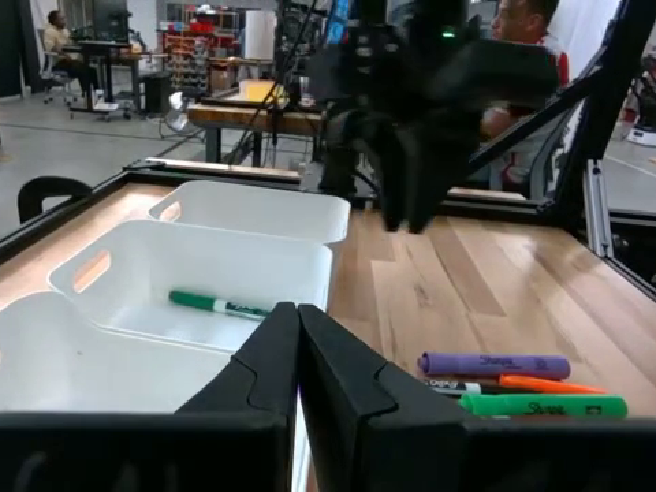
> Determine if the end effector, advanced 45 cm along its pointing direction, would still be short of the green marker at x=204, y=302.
No
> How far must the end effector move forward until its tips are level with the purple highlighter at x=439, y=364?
20.4 cm
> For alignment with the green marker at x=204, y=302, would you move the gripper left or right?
Left
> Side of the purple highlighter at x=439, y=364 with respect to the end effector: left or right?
Right
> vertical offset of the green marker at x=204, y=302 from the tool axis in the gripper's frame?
Down 13.4 cm
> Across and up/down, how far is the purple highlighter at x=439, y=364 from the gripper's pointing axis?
Right 13.0 cm, down 15.1 cm
